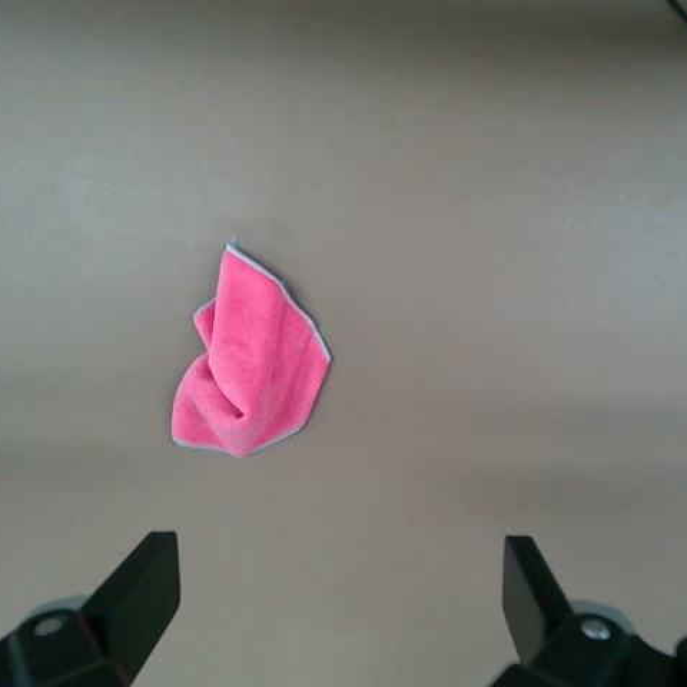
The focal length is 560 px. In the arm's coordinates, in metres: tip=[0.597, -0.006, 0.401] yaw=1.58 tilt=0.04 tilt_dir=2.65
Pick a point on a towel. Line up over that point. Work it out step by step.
Towel: pixel (246, 394)
Going straight down, the gripper lands at: (361, 372)
Offset right in the image ≈ -0.107 m
Offset up in the image ≈ -0.013 m
Image right, in the arm's axes = (cos(yaw), sin(yaw)) = (cos(1.58), sin(1.58)) = (-0.009, 1.000)
Image up, in the arm's axes = (-sin(yaw), cos(yaw)) = (-1.000, -0.009)
Move = offset right * image right + offset up * image up = -0.107 * (-0.009, 1.000) + (-0.013) * (-1.000, -0.009) = (0.014, -0.107) m
Target = tip + move = (0.597, -0.006) + (0.014, -0.107) = (0.611, -0.113) m
Distance to move = sqrt(0.014^2 + (-0.107)^2) = 0.108 m
Lined up to begin with (within 0.02 m)? 0.108 >= 0.02, so no
